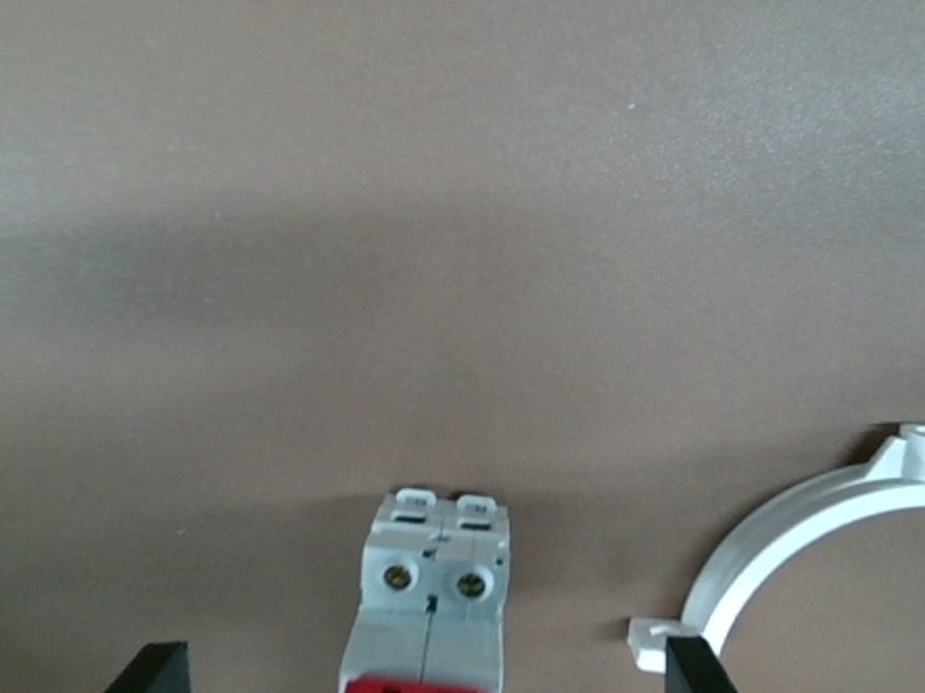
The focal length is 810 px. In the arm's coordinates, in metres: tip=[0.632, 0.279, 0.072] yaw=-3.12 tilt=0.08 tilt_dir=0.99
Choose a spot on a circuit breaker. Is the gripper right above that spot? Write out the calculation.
Circuit breaker: at (422, 664)
Spot straight below the gripper: (441, 583)
Gap right in the image ~ -0.003 m
Gap up in the image ~ -0.012 m
Image right, in the arm's axes = (cos(yaw), sin(yaw)) = (cos(-3.12), sin(-3.12)) = (-1.000, -0.022)
Image up, in the arm's axes = (-sin(yaw), cos(yaw)) = (0.022, -1.000)
Move = gap right * image right + gap up * image up = -0.003 * (-1.000, -0.022) + (-0.012) * (0.022, -1.000) = (0.003, 0.012) m
New position = tip + move = (0.632, 0.279) + (0.003, 0.012) = (0.635, 0.291) m
Length of the move = sqrt(0.003**2 + 0.012**2) = 0.012 m
Lined up (within 0.02 m)? 0.012 < 0.02, so yes
